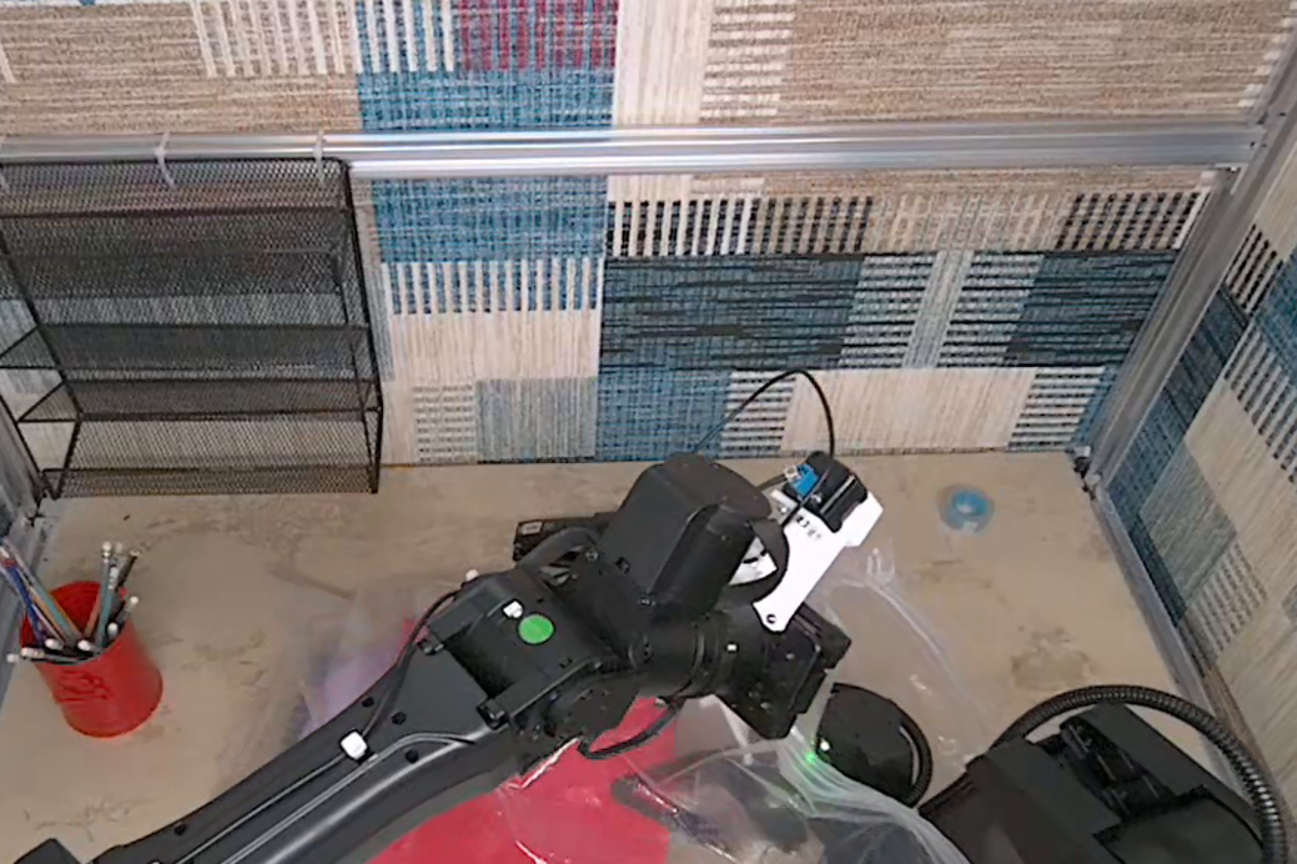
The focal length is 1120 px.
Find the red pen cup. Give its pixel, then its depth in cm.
(113, 693), 98.6 cm
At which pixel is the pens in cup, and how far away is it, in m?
(110, 601), 0.940 m
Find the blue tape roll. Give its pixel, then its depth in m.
(967, 511), 1.185 m
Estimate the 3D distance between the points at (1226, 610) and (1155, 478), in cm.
17.3
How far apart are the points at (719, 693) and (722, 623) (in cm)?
3.7
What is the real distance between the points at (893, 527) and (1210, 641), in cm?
31.3
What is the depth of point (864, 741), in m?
0.780
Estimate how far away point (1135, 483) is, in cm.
121.0
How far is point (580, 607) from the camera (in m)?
0.531
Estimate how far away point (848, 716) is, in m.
0.801
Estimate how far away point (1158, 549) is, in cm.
117.6
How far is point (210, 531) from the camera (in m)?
1.185
